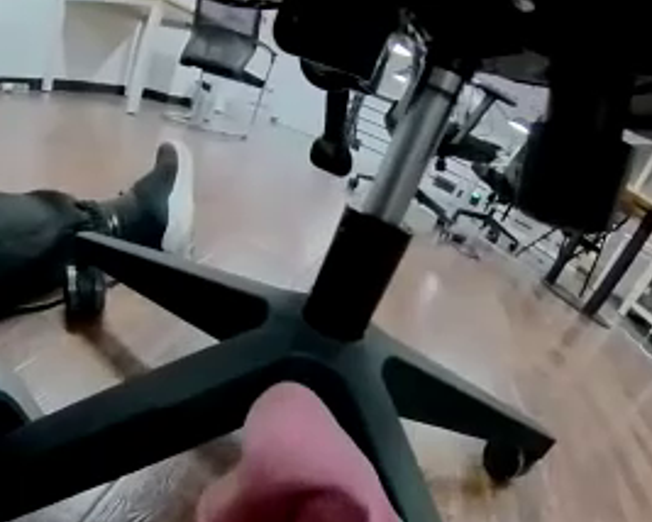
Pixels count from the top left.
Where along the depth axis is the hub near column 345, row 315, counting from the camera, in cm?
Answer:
about 25.6 centimetres
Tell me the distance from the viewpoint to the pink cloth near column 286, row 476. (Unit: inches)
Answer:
about 3.8 inches
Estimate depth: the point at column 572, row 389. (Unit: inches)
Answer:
about 32.6 inches
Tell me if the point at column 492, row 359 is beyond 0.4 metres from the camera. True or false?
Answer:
true
